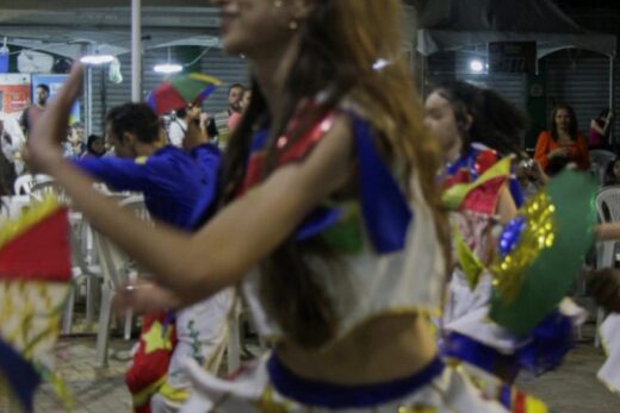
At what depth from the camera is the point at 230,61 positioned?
24.0 meters

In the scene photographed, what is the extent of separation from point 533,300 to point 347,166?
2.30ft

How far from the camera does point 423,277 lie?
7.76 feet

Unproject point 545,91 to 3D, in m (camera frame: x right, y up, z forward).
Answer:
(4.54, 2.23, 26.96)

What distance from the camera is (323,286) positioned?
228 cm

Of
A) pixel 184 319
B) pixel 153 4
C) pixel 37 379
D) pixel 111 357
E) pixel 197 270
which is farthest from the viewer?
pixel 153 4

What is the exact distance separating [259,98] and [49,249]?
1.56 ft

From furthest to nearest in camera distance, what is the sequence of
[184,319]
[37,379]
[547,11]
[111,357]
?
[547,11] > [111,357] > [184,319] > [37,379]

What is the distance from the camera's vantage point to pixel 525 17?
1724cm

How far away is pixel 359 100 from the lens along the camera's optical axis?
2273 millimetres

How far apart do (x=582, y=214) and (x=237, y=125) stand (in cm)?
75

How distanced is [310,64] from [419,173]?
26 centimetres

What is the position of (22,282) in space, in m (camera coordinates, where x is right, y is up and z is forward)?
(-0.50, -0.13, 2.43)

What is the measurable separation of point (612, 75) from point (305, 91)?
738 inches

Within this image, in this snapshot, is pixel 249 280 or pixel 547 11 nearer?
pixel 249 280

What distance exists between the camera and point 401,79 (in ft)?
7.99

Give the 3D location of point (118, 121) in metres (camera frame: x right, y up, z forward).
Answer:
(-0.82, 0.36, 5.96)

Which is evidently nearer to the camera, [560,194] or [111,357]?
[560,194]

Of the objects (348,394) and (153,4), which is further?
(153,4)

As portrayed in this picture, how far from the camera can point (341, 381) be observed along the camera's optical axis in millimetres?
2354

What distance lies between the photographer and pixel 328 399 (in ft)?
7.73

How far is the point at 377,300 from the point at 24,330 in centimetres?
63

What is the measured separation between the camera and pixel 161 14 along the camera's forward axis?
14.2 metres
